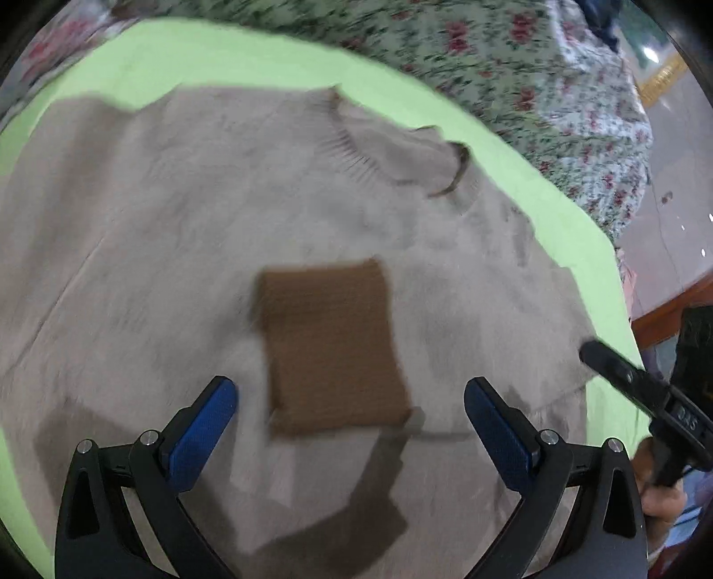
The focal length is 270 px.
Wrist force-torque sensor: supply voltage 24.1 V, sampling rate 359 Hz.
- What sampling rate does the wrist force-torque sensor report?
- The wrist force-torque sensor reports a sampling rate of 359 Hz.
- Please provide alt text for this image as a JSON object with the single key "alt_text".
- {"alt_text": "Wrist-camera view of a garment with a folded cloth on it, seen between two gripper fingers."}
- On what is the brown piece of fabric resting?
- The brown piece of fabric is resting on a beige-grey garment.
- Camera distance of point (313, 124)?
- about 15.2 centimeters
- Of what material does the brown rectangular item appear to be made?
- It appears to be made of a knitted or ribbed textile.
